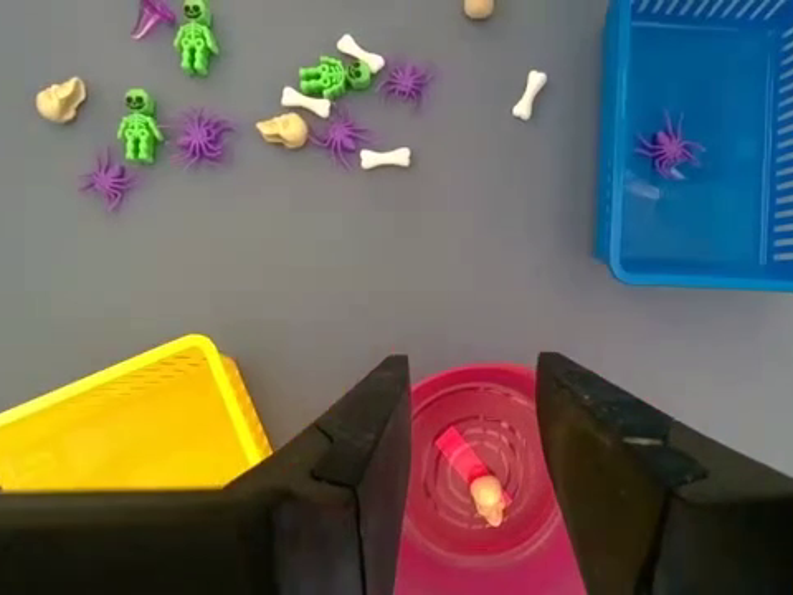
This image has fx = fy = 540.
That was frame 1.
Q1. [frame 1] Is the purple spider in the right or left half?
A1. left

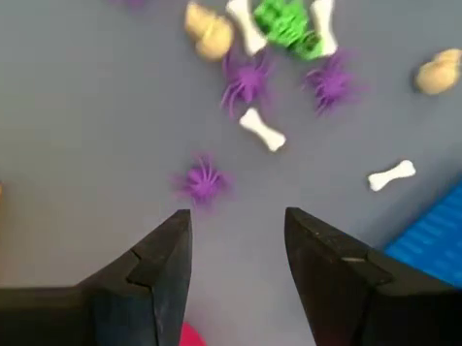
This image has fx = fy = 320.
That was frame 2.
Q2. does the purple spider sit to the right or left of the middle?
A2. right

